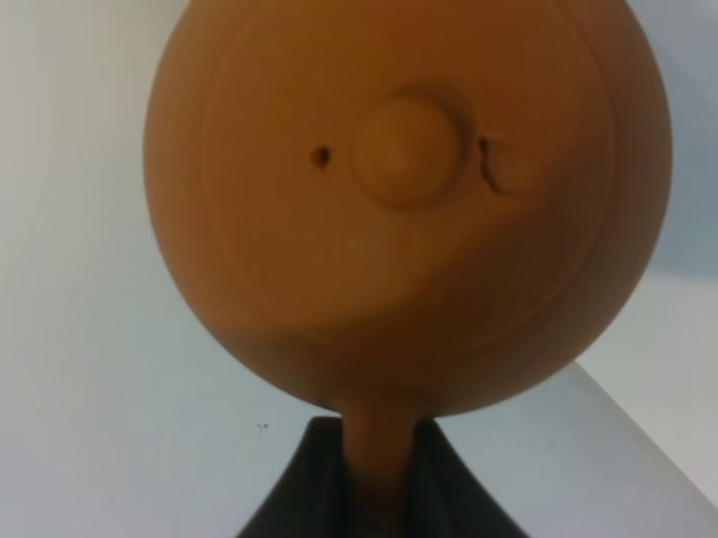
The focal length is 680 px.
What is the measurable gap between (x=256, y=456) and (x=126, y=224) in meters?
0.130

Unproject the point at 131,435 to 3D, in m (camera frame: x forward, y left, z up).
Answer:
(0.333, 0.109, -0.082)

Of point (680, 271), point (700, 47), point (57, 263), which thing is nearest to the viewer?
point (700, 47)

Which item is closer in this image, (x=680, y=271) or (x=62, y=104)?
(x=680, y=271)

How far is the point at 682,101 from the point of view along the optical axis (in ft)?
0.581

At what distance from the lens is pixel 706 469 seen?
0.284m

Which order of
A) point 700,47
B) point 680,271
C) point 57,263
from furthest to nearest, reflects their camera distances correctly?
point 57,263 > point 680,271 > point 700,47

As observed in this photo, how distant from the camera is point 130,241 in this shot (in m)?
0.321

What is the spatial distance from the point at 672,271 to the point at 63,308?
253 mm

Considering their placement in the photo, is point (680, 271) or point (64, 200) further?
point (64, 200)

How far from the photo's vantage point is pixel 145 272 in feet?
1.052

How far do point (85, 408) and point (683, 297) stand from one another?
262 mm

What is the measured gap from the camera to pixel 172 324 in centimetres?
32.4

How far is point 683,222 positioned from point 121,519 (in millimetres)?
288

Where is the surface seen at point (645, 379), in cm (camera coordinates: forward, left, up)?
(26.9, -11.2, -4.5)

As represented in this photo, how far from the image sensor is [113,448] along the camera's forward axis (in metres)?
0.333

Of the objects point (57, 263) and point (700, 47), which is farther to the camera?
point (57, 263)

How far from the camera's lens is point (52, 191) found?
0.317 m

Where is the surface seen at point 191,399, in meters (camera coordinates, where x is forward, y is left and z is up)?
(0.332, 0.081, -0.065)

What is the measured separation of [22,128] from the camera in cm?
31.9

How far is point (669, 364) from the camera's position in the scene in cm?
25.3

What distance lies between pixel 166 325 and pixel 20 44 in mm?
148

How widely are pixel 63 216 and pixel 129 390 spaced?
3.42 inches
